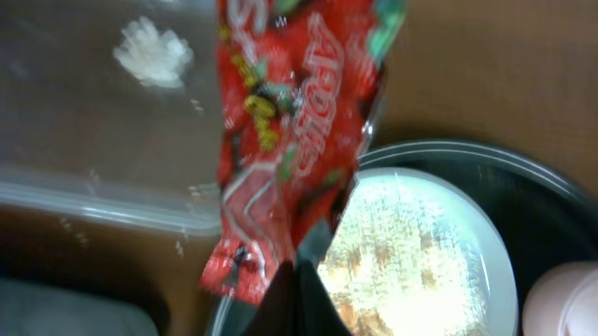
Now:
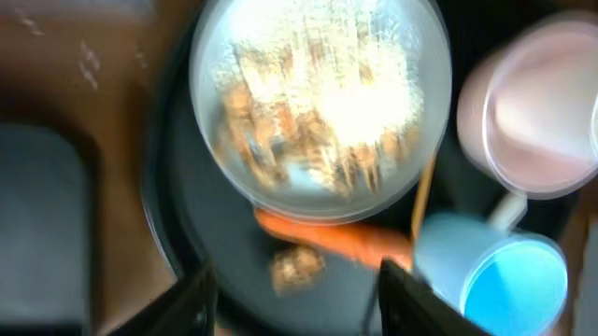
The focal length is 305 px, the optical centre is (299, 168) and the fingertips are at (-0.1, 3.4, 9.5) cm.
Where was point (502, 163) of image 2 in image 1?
out of view
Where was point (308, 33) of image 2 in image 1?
[376, 237]
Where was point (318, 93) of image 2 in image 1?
[381, 293]
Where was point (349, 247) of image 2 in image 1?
out of view
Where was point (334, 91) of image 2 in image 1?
[396, 292]
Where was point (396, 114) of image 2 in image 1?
[457, 317]
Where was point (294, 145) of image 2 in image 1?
out of view
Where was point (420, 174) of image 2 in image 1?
out of view
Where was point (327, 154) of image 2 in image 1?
out of view
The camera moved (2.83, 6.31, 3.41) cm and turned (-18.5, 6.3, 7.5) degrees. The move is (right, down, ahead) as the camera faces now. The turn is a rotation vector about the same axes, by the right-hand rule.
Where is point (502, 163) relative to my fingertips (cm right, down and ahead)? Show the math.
Same point in image 1: out of view, so can't triangulate
Depth by eye ≈ 25.8 cm
Right of the camera ≈ 17.4 cm
Down from the camera ≈ -0.4 cm
From the fingertips = (right, down, depth) - fingertips = (17.4, -0.4, 25.8) - (-0.1, 3.4, 9.5) = (17.5, -3.8, 16.3) cm
Between the fingers? no
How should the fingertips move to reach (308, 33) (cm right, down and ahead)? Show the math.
Same point in image 1: (376, 237)
Lens distortion: small
Without the rotation = (376, 237) rotated by (18.5, -6.3, -7.5) degrees = (342, 129)
Parallax in y = 129 - 33 = 96 px
Pixels from centre = 129 - 168 = -39 px
Depth = (focal length * move down - pixels from centre * move ahead) / parallax = (305 * 6.31 - (-39) * 3.41) / 96 = (1924.55 - (-132.99)) / 96 = 2057.54 / 96 = 21.4 cm
Right of the camera = (x - centre x) * depth / focal length = (308 - 299) * 21.4 / 305 = 0.6 cm
Down from the camera = (y - centre y) * depth / focal length = (33 - 168) * 21.4 / 305 = -9.5 cm
From the fingertips = (right, down, depth) - fingertips = (0.6, -9.5, 21.4) - (-0.1, 3.4, 9.5) = (0.7, -12.9, 11.9) cm
Between the fingers? no
